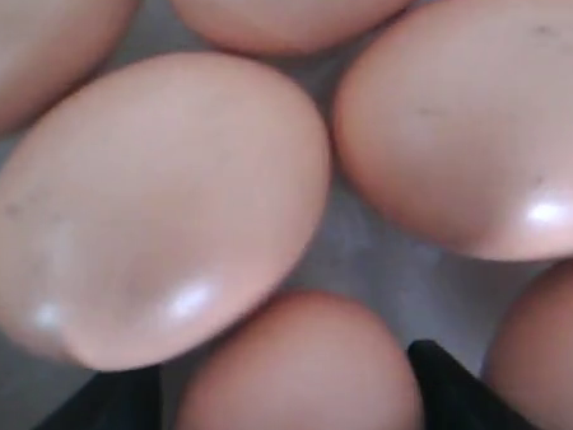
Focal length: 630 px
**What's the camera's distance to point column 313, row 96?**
12.1 cm.

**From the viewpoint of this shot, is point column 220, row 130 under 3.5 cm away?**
No.

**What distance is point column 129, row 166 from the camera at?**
8.0 cm.

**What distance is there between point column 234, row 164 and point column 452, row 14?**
3.6 cm.

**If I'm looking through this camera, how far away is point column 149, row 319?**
7.9 cm.

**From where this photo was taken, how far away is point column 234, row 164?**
8.1 cm.

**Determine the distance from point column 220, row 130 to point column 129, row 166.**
1.3 cm.

